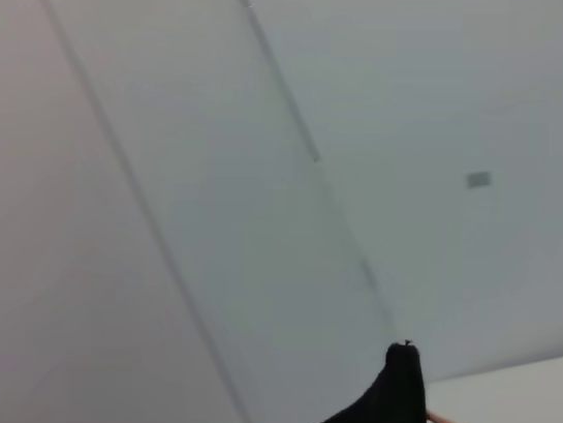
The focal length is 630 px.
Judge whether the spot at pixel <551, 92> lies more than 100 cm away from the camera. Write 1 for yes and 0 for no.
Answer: 0
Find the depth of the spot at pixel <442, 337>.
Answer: It's 93.4 cm away.
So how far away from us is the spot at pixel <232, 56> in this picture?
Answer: It's 85.2 cm away.
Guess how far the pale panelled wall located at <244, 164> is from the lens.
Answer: The pale panelled wall located at <244, 164> sits about 77.4 cm away.
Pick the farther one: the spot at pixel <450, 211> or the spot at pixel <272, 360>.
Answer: The spot at pixel <450, 211> is the farther one.
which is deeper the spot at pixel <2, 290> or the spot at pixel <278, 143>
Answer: The spot at pixel <278, 143> is deeper.
